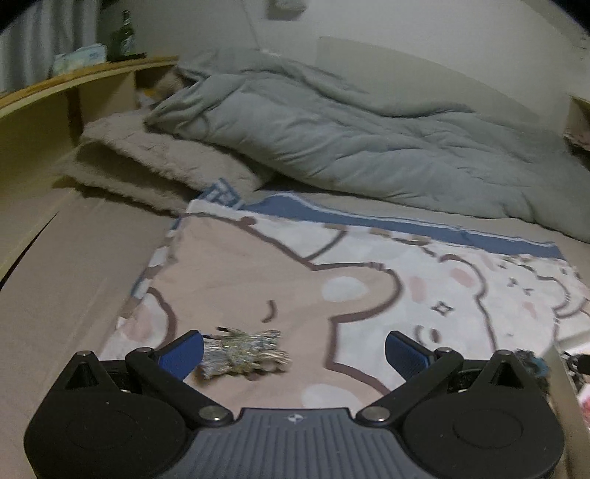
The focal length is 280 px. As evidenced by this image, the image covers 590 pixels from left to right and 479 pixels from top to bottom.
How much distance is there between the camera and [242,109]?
0.48 meters

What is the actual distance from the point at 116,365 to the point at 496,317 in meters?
0.48

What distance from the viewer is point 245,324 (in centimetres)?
33.1

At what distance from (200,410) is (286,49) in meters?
1.17

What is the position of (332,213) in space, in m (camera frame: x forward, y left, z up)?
(0.503, -0.071, 0.102)

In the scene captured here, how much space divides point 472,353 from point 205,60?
925mm

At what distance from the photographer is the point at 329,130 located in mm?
572

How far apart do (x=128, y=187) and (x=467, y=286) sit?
2.228 feet

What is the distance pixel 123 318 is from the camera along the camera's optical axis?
0.28 m

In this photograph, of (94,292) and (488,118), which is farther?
(488,118)

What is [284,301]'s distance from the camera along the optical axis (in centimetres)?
36.3

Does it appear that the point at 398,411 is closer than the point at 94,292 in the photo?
Yes

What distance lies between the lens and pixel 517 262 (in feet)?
1.52

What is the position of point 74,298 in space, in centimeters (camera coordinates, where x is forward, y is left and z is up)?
(32.0, 33.6, -4.6)

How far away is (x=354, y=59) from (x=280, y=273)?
3.180 ft

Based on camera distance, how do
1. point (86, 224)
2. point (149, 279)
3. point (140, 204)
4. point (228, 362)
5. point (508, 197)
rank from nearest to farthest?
point (228, 362) < point (149, 279) < point (86, 224) < point (140, 204) < point (508, 197)

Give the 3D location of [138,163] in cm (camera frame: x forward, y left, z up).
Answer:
(47.0, 32.1, 21.5)

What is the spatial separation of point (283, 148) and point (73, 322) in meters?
0.49

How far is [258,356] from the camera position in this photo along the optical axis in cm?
27.4

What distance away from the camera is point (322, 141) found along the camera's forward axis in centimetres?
54.8

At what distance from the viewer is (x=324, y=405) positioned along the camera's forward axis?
26.0 cm

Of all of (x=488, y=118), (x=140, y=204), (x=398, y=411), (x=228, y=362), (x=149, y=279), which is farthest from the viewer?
(x=488, y=118)

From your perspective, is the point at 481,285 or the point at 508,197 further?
the point at 508,197
